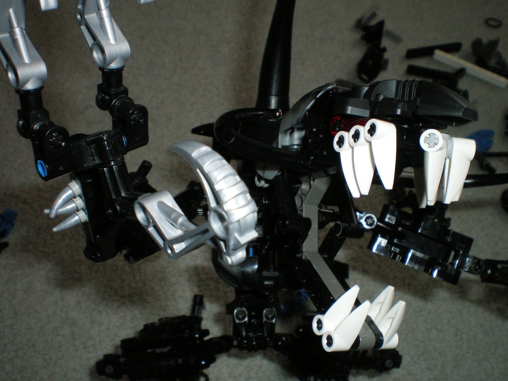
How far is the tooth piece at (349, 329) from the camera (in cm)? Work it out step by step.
Edge pixels: (321, 342), (370, 305)
Real span ~ 2.2 cm
Span in the image = sqrt((370 - 321)**2 + (342 - 305)**2) = 61 px
Focal length ~ 610 px
Distance from the camera = focal length * real span / span in the image = 610 * 2.2 / 61 = 22.0 cm
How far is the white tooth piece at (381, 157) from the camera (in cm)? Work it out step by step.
Edge pixels: (385, 121), (385, 189)
Real span ~ 2.3 cm
Span in the image = 189 - 121 = 68 px
Distance from the camera = focal length * real span / span in the image = 610 * 2.3 / 68 = 20.6 cm
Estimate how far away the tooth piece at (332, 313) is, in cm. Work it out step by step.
Edge pixels: (312, 326), (359, 289)
Real span ~ 2.2 cm
Span in the image = sqrt((359 - 312)**2 + (326 - 289)**2) = 60 px
Distance from the camera = focal length * real span / span in the image = 610 * 2.2 / 60 = 22.4 cm
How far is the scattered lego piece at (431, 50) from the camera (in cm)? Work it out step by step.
Edge pixels: (405, 54), (461, 45)
Real span ~ 6.6 cm
Span in the image = sqrt((461 - 405)**2 + (54 - 45)**2) = 57 px
Distance from the camera = focal length * real span / span in the image = 610 * 6.6 / 57 = 70.6 cm
